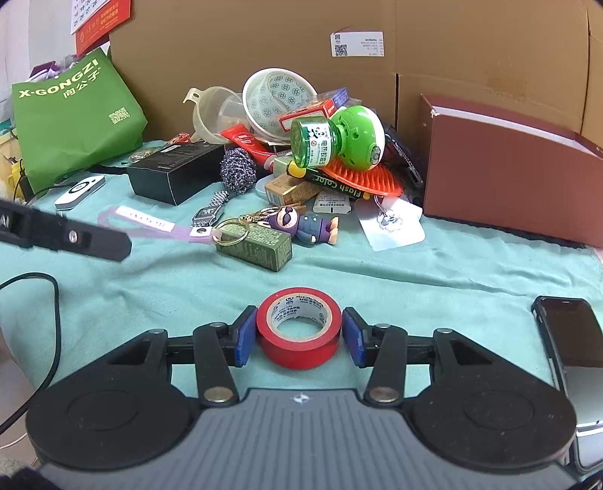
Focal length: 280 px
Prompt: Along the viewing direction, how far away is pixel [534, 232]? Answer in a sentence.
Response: Looking through the camera, pixel [534, 232] is about 236 millimeters away.

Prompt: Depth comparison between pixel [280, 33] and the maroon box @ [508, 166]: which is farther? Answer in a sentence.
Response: Between pixel [280, 33] and the maroon box @ [508, 166], the greater distance from the camera belongs to pixel [280, 33].

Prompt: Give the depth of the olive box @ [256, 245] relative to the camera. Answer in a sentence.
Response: As far as I can tell, the olive box @ [256, 245] is 207 millimeters from the camera.

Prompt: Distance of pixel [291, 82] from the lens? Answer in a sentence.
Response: The estimated depth of pixel [291, 82] from the camera is 362 millimeters.

